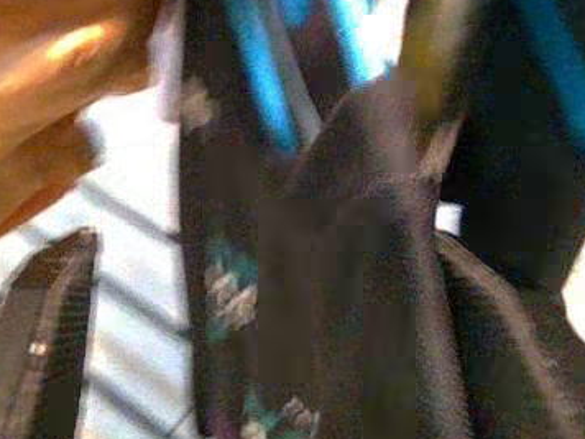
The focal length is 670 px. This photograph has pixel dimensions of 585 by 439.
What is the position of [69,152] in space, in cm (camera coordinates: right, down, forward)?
(-11.4, -3.4, 32.7)

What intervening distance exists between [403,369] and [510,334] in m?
0.01

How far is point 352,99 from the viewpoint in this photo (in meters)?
0.10

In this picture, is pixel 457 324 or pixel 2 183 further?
pixel 2 183

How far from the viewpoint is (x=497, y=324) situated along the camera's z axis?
0.272 feet

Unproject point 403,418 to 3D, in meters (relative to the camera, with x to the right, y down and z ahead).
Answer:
(0.013, 0.024, 0.084)

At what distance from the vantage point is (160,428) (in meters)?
0.89

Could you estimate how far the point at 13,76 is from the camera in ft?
0.80

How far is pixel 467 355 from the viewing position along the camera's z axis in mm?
87

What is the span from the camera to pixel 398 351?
0.278 ft

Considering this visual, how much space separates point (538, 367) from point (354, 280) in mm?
24

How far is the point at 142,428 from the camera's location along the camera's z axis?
886 mm

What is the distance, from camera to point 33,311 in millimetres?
80

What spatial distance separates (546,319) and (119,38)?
9.57 inches

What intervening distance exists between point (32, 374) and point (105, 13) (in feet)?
0.76

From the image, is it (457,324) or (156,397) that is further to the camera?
(156,397)
